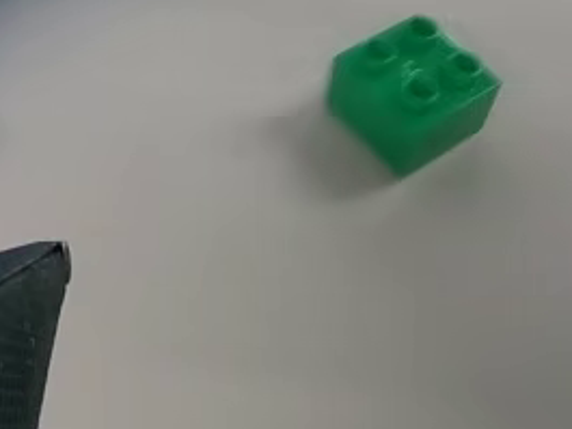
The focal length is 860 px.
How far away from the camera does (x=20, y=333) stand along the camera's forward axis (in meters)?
0.086

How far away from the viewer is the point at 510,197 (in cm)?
21.6

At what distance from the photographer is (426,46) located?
8.59 inches

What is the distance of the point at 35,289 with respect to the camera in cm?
9.1

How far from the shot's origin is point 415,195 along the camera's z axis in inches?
8.51

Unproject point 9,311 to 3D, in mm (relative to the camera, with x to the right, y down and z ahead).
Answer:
(-27, 10, 83)

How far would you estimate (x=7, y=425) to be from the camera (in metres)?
0.080

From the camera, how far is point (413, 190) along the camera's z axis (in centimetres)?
21.7

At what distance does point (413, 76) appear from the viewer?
0.693ft

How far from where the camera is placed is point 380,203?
0.703ft
